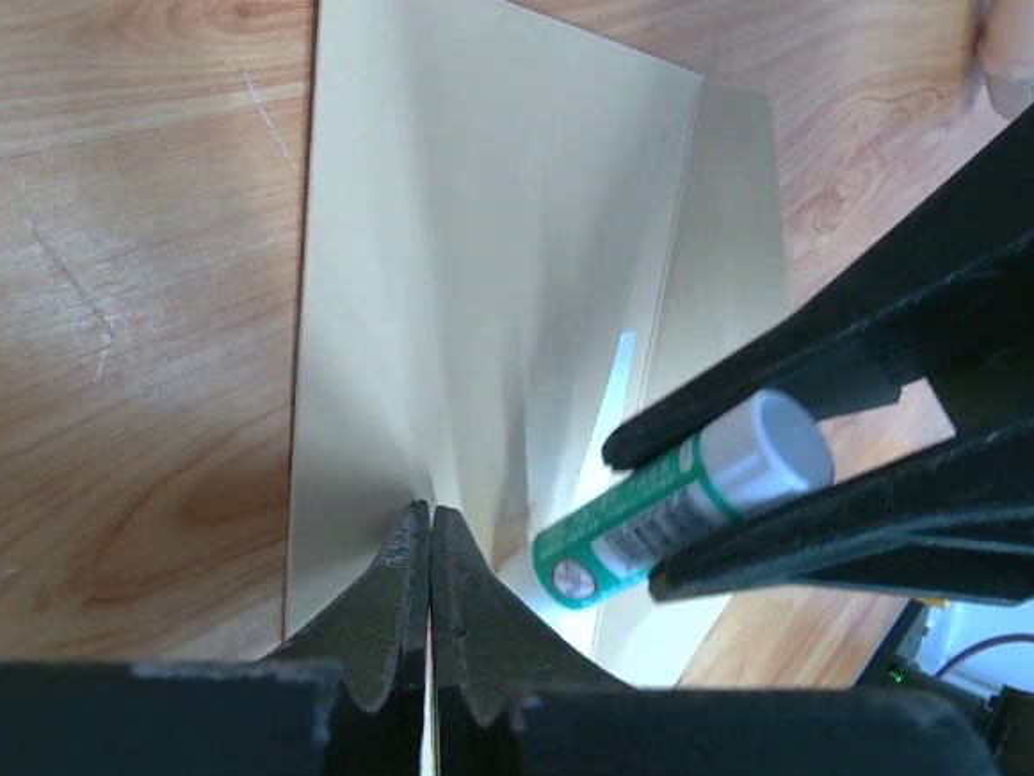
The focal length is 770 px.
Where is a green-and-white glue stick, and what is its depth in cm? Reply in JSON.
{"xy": [755, 461], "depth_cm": 12.2}
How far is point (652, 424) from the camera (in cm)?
14.0
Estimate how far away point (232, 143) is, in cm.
10.6
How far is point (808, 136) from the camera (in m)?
0.233
